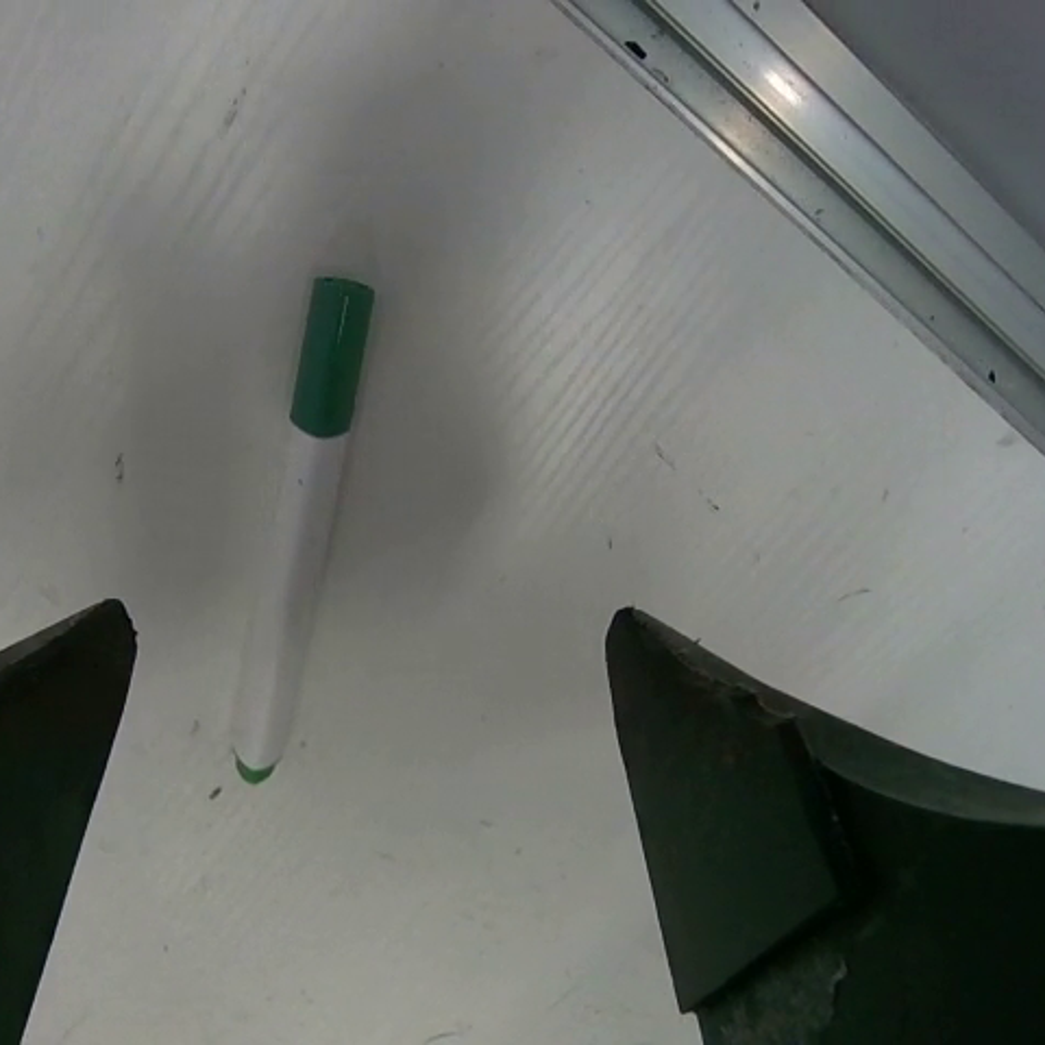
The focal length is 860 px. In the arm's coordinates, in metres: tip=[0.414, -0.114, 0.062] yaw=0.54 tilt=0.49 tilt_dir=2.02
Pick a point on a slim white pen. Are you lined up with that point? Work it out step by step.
Slim white pen: at (299, 588)
Where the gripper would land: (365, 521)
Gap right in the image: about -0.016 m
Gap up in the image: about -0.016 m
Image right, in the arm's axes = (cos(yaw), sin(yaw)) = (cos(0.54), sin(0.54)) = (0.858, 0.514)
Image up, in the arm's axes = (-sin(yaw), cos(yaw)) = (-0.514, 0.858)
Move = gap right * image right + gap up * image up = -0.016 * (0.858, 0.514) + (-0.016) * (-0.514, 0.858) = (-0.006, -0.022) m
Goal = tip + move = (0.414, -0.114) + (-0.006, -0.022) = (0.408, -0.136) m
Distance to move = sqrt((-0.006)^2 + (-0.022)^2) = 0.023 m
Lined up (within 0.02 m)? 0.023 >= 0.02, so no
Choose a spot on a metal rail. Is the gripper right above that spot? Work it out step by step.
Metal rail: at (839, 153)
Where the gripper would land: (365, 521)
Gap right in the image: about 0.097 m
Gap up in the image: about 0.078 m
Image right, in the arm's axes = (cos(yaw), sin(yaw)) = (cos(0.54), sin(0.54)) = (0.858, 0.514)
Image up, in the arm's axes = (-sin(yaw), cos(yaw)) = (-0.514, 0.858)
Move = gap right * image right + gap up * image up = 0.097 * (0.858, 0.514) + 0.078 * (-0.514, 0.858) = (0.043, 0.117) m
Goal = tip + move = (0.414, -0.114) + (0.043, 0.117) = (0.457, 0.003) m
Distance to move = sqrt(0.043^2 + 0.117^2) = 0.125 m
Lined up (within 0.02 m)? 0.125 >= 0.02, so no
